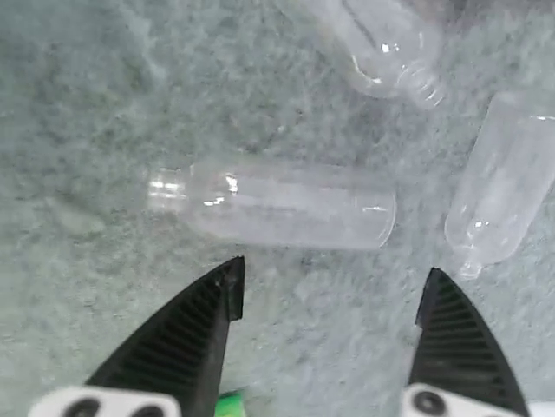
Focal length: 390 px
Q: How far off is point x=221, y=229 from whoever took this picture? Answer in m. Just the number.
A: 0.213
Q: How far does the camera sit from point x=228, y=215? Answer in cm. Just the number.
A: 20.9
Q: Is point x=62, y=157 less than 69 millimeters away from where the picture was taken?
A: No.
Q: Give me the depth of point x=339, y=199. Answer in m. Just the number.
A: 0.223
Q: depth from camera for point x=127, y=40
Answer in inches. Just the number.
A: 6.1
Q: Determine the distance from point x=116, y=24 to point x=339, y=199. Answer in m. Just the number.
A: 0.136
